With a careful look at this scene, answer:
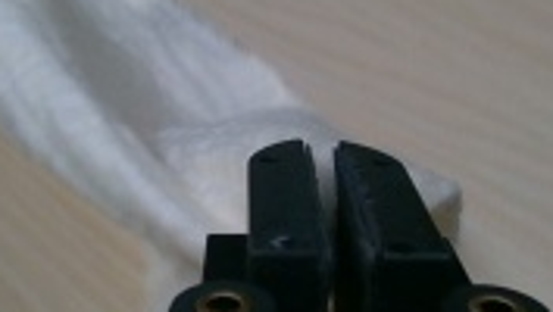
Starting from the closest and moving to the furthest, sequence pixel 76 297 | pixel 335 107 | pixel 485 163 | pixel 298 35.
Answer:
pixel 76 297, pixel 485 163, pixel 335 107, pixel 298 35

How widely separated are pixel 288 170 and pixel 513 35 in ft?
0.807

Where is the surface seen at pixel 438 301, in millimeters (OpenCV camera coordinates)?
(17, 15, 73)

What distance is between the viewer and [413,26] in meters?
0.318

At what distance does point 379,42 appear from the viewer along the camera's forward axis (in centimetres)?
31.0

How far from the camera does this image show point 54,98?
0.171 meters

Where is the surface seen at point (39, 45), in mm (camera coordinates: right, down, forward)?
(-62, -29, 175)

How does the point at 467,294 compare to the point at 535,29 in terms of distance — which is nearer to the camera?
the point at 467,294

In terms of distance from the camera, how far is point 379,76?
0.295 m

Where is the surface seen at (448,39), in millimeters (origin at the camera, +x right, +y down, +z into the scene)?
(78, -54, 312)

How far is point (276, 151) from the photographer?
0.108 metres

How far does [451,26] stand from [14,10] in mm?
207

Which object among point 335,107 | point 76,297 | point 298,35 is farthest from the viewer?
point 298,35

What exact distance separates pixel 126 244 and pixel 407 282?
6.97 inches

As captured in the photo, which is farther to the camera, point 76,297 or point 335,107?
point 335,107

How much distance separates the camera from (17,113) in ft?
0.566

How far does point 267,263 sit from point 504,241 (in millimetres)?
182

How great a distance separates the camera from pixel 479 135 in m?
0.272

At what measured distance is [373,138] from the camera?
27.1cm

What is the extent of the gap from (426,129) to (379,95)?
26 mm

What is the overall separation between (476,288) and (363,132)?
201 millimetres

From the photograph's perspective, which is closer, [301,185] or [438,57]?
[301,185]

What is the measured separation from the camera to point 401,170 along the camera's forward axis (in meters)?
0.099
